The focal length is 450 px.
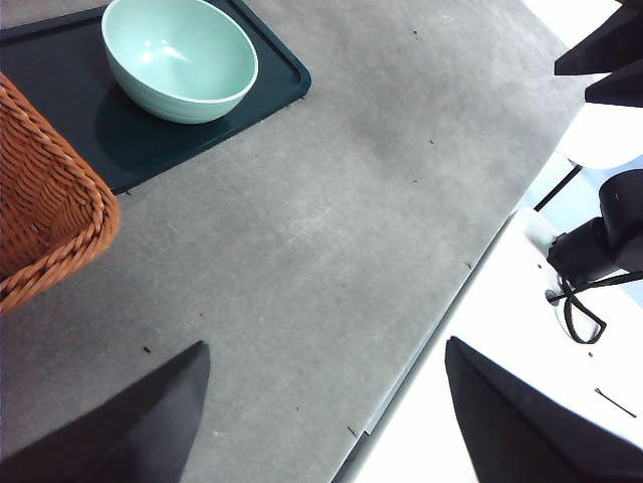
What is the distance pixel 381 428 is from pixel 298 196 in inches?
8.23

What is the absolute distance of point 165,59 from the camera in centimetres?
41.4

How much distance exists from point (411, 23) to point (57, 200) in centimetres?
54.2

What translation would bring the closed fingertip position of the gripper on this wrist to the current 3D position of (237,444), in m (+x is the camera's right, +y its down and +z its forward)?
(-0.062, 0.104, 0.181)

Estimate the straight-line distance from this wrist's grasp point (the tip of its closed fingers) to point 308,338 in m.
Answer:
0.242

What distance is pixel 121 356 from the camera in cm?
29.8

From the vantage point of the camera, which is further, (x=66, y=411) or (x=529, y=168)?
(x=529, y=168)

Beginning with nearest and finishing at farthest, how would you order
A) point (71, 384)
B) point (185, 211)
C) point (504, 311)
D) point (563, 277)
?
1. point (71, 384)
2. point (185, 211)
3. point (504, 311)
4. point (563, 277)

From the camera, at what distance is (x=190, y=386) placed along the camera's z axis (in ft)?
0.349

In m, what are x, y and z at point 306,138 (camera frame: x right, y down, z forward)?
(-0.022, -0.105, 0.459)

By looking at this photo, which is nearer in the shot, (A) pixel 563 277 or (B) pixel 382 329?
(B) pixel 382 329

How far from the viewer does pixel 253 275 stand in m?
0.365

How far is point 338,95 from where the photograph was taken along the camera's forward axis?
510 millimetres

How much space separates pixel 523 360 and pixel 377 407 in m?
0.177

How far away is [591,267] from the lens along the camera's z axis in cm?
48.7

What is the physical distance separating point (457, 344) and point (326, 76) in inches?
17.93

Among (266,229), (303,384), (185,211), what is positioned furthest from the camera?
(266,229)

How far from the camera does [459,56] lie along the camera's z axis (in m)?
0.666

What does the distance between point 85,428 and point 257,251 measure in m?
0.297

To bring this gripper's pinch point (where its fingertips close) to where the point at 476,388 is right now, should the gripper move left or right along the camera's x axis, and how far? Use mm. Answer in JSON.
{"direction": "right", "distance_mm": 31}

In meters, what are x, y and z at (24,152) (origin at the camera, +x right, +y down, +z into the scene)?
(-0.189, -0.056, 0.284)

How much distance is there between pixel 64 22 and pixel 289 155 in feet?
0.726

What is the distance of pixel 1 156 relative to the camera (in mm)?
290

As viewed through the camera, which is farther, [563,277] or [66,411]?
[563,277]

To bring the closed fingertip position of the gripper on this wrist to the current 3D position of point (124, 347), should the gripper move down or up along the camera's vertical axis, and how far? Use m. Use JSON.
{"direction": "down", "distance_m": 0.040}

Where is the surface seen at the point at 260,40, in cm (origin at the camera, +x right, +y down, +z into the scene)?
(-7.3, -21.6, 49.2)

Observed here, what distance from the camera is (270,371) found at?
33.6 centimetres
